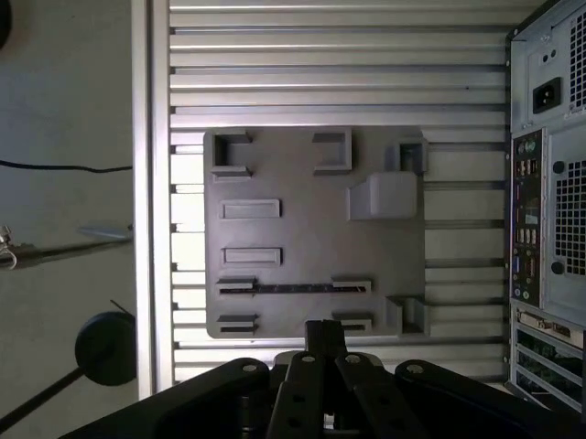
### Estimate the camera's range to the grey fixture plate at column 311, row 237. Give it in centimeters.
About 35.5cm.

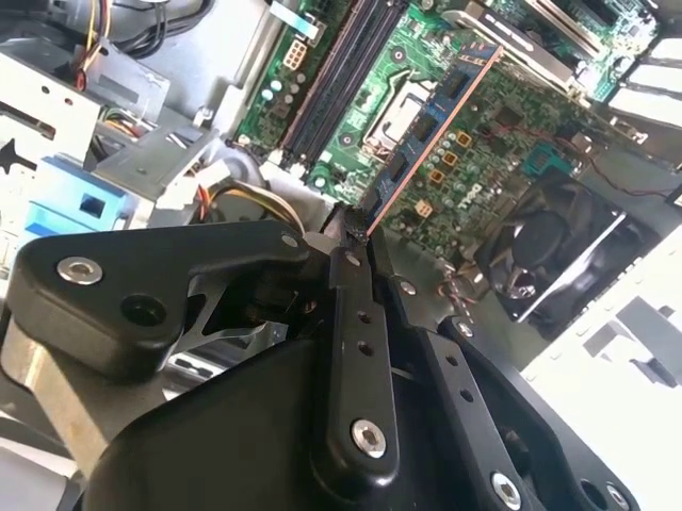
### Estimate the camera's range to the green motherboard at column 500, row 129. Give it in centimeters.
About 34.9cm.

